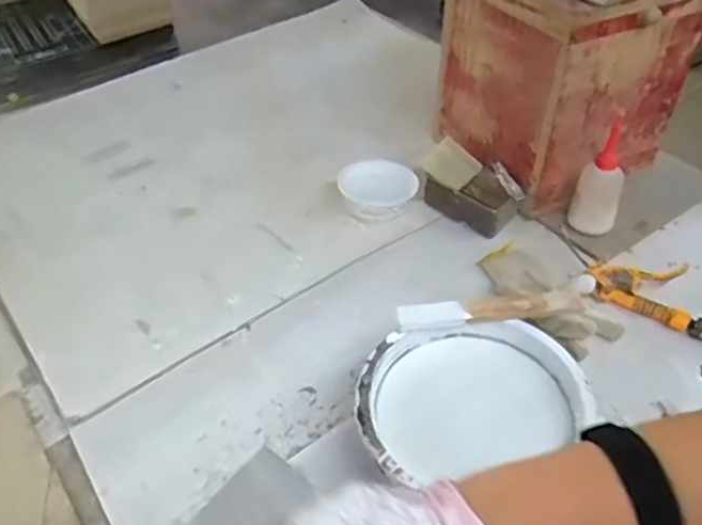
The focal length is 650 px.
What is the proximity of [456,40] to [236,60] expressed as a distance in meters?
0.574

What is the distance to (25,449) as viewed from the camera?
71.3 cm

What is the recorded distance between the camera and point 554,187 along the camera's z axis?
0.912 meters

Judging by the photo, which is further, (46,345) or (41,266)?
(41,266)

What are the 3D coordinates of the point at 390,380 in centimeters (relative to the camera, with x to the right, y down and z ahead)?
(4.2, 12.6, 70.2)

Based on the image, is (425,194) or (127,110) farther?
(127,110)

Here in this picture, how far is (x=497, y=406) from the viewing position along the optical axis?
0.667 meters

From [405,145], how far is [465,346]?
18.59 inches

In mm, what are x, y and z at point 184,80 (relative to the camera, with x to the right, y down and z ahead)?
(-330, -361, 1285)

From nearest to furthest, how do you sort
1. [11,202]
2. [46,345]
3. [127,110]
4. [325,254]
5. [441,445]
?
[441,445] < [46,345] < [325,254] < [11,202] < [127,110]

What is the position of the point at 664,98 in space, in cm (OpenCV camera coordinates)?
(44.6, -23.4, 91.5)

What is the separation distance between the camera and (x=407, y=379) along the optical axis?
702 mm

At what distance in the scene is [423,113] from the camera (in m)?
1.124

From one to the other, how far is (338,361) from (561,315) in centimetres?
26.6

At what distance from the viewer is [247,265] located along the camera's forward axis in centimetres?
89.3

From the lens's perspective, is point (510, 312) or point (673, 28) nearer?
point (510, 312)

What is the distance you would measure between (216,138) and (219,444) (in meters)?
0.608

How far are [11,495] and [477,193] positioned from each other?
2.268 feet

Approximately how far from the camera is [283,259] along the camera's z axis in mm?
899

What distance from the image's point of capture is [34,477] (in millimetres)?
688

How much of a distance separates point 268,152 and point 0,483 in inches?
25.52

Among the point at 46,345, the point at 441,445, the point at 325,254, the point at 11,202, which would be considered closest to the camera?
the point at 441,445

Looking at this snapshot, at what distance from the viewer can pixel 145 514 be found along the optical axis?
66.7 cm
